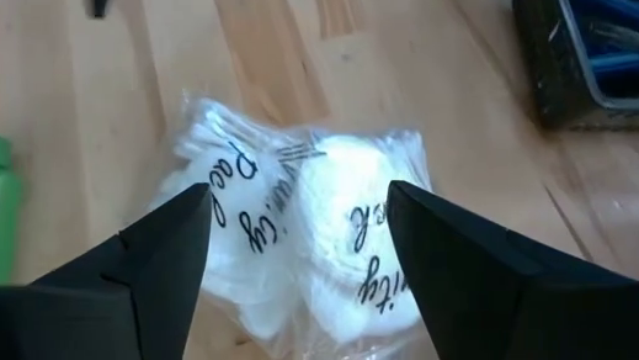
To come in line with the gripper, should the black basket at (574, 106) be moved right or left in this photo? left
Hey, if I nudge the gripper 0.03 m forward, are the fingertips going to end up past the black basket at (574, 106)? no
